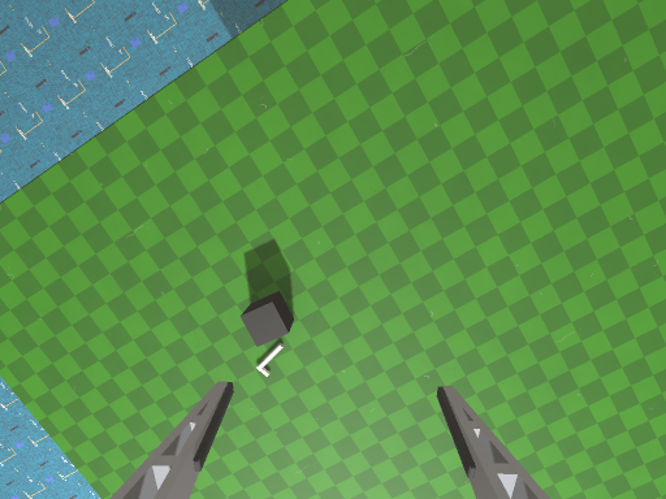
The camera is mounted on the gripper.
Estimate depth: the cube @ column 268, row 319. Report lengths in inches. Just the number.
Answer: 10.6
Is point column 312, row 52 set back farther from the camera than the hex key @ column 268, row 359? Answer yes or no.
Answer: no
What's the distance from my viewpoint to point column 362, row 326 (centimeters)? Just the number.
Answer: 29.9
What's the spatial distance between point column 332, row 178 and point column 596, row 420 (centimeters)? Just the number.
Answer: 34.0
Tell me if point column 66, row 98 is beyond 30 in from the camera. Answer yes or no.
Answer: yes
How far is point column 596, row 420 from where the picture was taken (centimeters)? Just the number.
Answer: 30.9
